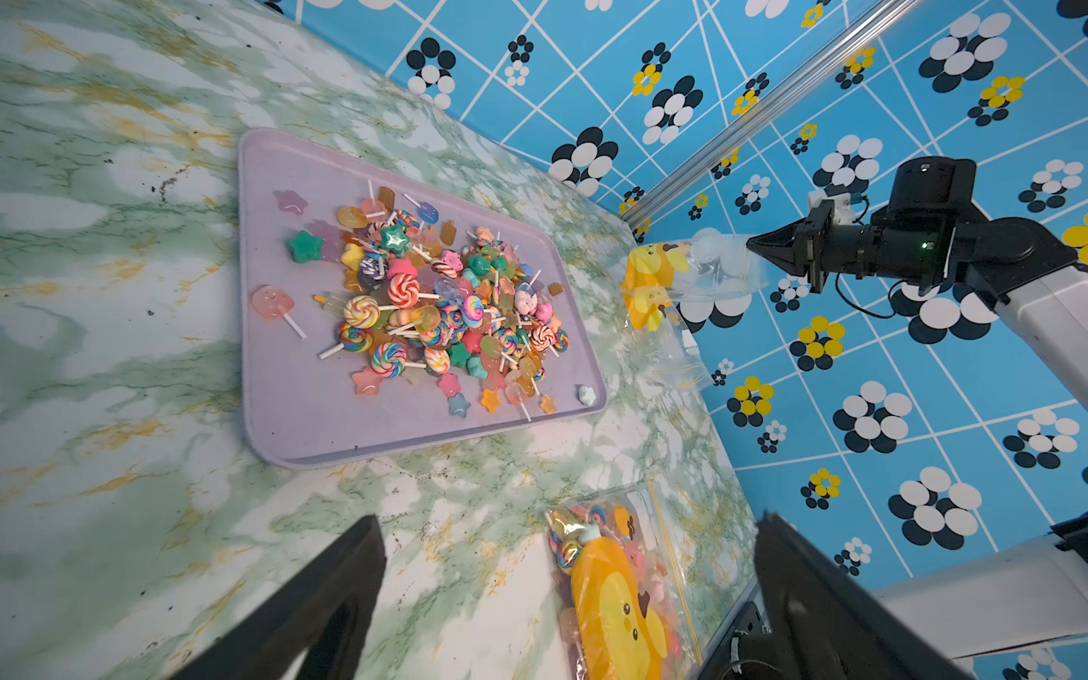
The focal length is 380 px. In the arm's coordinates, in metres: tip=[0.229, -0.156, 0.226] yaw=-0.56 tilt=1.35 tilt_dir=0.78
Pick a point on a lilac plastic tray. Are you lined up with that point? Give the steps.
Lilac plastic tray: at (311, 426)
Going straight down, the gripper lands at: (272, 637)
Offset right in the image ≈ -0.030 m, after correcting for the viewing angle (in raw pixels, the point is right of the landing spot)
Offset up in the image ≈ 0.102 m
Image right, in the arm's axes = (cos(yaw), sin(yaw)) = (cos(-0.56), sin(-0.56)) = (0.847, -0.531)
Image up, in the arm's axes = (-sin(yaw), cos(yaw)) = (0.531, 0.847)
Move = offset right · image right + offset up · image up = -0.030 · (0.847, -0.531) + 0.102 · (0.531, 0.847) = (0.029, 0.102) m
Target = tip + move = (0.229, -0.156) + (0.029, 0.102) = (0.258, -0.054) m
Distance to move = √(0.029² + 0.102²) = 0.106 m
Lined up (within 0.02 m)? 0.106 ≥ 0.02, so no
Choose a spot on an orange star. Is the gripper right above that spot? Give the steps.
Orange star: at (489, 402)
Going straight down, the gripper lands at: (272, 637)
Offset right in the image ≈ 0.100 m
Offset up in the image ≈ 0.177 m
Image right, in the arm's axes = (cos(yaw), sin(yaw)) = (cos(-0.56), sin(-0.56)) = (0.847, -0.531)
Image up, in the arm's axes = (-sin(yaw), cos(yaw)) = (0.531, 0.847)
Move = offset right · image right + offset up · image up = 0.100 · (0.847, -0.531) + 0.177 · (0.531, 0.847) = (0.179, 0.097) m
Target = tip + move = (0.229, -0.156) + (0.179, 0.097) = (0.408, -0.059) m
Distance to move = √(0.179² + 0.097²) = 0.204 m
Lined up (within 0.02 m)? 0.204 ≥ 0.02, so no
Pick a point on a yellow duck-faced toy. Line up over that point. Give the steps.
Yellow duck-faced toy: at (621, 629)
Going straight down, the gripper lands at: (272, 637)
Offset right in the image ≈ 0.255 m
Offset up in the image ≈ 0.025 m
Image right, in the arm's axes = (cos(yaw), sin(yaw)) = (cos(-0.56), sin(-0.56)) = (0.847, -0.531)
Image up, in the arm's axes = (-sin(yaw), cos(yaw)) = (0.531, 0.847)
Move = offset right · image right + offset up · image up = 0.255 · (0.847, -0.531) + 0.025 · (0.531, 0.847) = (0.229, -0.114) m
Target = tip + move = (0.229, -0.156) + (0.229, -0.114) = (0.458, -0.270) m
Distance to move = √(0.229² + (-0.114)²) = 0.256 m
Lined up before the move (within 0.02 m)? 0.256 ≥ 0.02, so no
